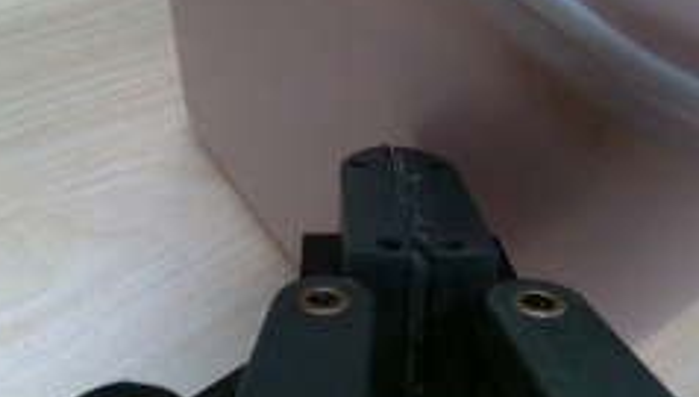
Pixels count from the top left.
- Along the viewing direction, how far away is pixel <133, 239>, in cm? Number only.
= 19.0
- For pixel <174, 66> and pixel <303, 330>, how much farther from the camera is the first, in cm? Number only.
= 16.4
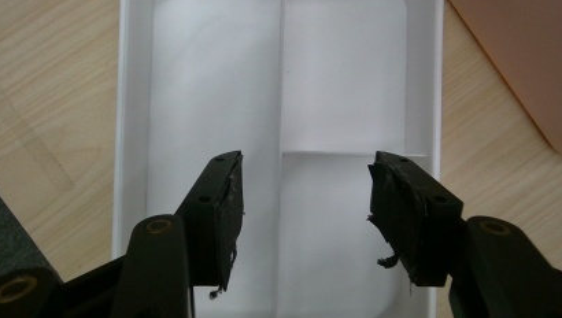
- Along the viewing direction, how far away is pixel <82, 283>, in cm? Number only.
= 6.4
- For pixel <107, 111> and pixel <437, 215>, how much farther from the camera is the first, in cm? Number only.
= 9.4
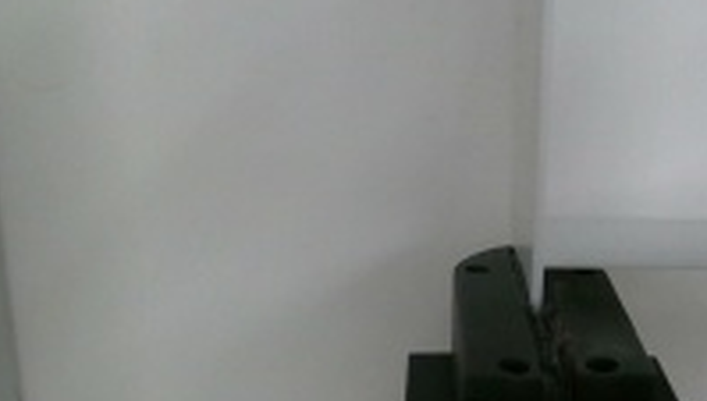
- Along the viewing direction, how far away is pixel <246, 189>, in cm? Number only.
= 17.4
